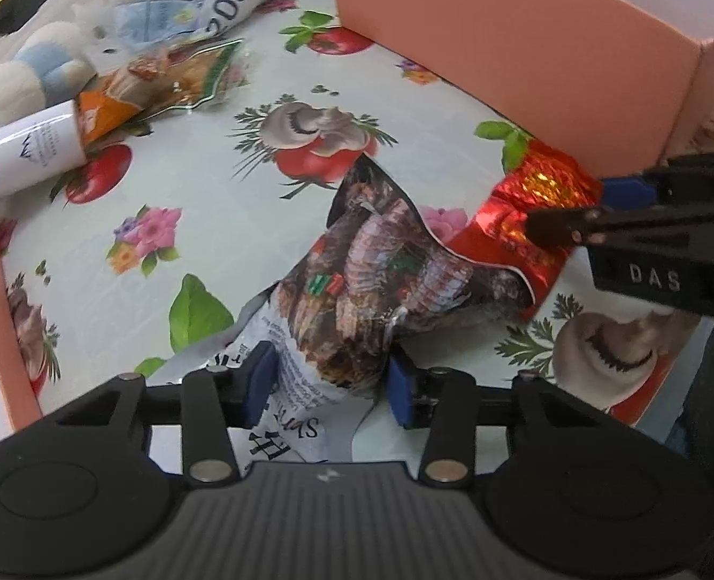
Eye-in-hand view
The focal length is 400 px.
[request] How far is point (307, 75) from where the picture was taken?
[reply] 30.3 centimetres.
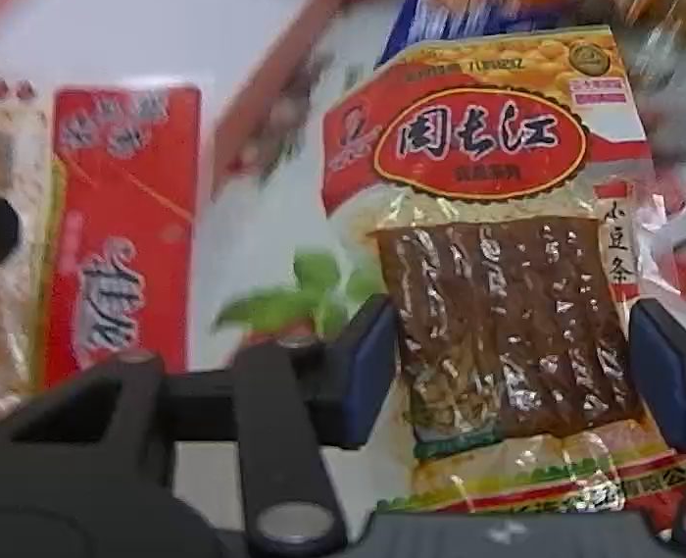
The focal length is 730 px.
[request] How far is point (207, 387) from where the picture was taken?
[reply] 9.5 centimetres.
